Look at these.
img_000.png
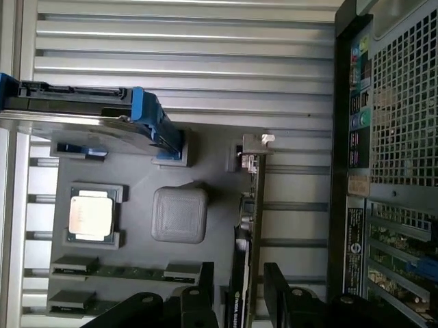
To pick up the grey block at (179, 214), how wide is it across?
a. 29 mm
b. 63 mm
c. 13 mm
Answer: a
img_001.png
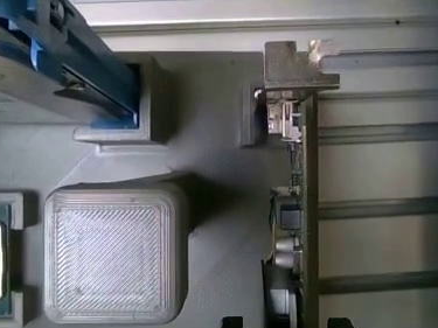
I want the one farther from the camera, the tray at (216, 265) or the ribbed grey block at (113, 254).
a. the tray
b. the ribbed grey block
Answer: a
